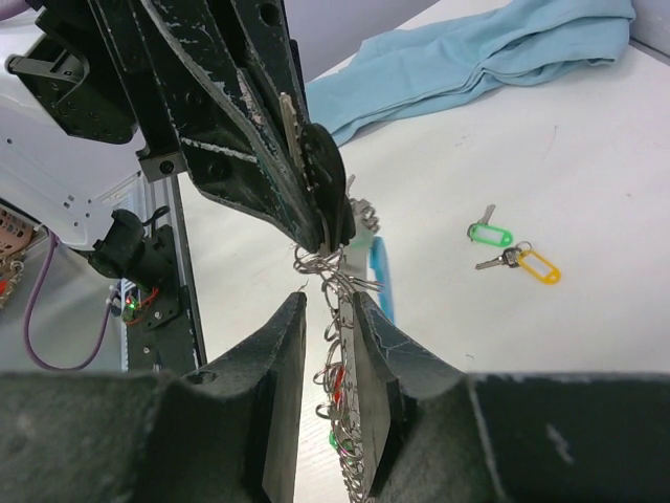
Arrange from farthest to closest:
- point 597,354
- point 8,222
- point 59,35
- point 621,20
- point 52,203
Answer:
point 8,222, point 621,20, point 52,203, point 597,354, point 59,35

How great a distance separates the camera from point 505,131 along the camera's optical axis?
1.800 feet

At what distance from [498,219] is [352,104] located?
30.6 centimetres

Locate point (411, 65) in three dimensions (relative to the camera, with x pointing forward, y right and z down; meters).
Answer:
(0.631, 0.120, -0.290)

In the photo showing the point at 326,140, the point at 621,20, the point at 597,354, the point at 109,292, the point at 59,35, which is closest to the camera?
the point at 326,140

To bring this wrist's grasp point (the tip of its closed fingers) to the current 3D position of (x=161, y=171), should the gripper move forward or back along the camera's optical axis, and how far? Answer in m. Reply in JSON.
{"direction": "forward", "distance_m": 0.026}

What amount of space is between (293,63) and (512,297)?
379 millimetres

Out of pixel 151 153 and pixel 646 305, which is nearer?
pixel 151 153

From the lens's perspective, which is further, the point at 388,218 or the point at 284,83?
the point at 388,218

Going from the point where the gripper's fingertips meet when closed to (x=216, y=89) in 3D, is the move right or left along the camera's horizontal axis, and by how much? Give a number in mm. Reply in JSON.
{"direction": "left", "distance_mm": 35}

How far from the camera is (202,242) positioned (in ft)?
2.23

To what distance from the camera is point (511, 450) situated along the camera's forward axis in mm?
31

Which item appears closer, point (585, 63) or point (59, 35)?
point (59, 35)

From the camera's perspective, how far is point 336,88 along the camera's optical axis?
2.214 feet

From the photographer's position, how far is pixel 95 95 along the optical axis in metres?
0.24

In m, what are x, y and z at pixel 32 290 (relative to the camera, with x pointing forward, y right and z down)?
(0.767, -0.573, 0.072)

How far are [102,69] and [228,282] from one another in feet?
1.33

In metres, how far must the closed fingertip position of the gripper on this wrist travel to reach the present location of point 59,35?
0.21

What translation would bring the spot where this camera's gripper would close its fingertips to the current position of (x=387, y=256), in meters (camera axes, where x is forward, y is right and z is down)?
(0.376, 0.070, -0.013)

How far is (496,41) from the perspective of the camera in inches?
22.21

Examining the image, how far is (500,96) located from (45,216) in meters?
0.61

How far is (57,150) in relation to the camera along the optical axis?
2.544 feet

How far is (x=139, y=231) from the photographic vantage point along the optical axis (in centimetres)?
59.0

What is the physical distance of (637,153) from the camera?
1.518 ft

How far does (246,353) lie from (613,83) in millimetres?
621

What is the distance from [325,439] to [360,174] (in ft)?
1.20

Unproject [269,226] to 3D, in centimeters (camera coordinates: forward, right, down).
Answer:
(63.4, -10.1, -4.0)
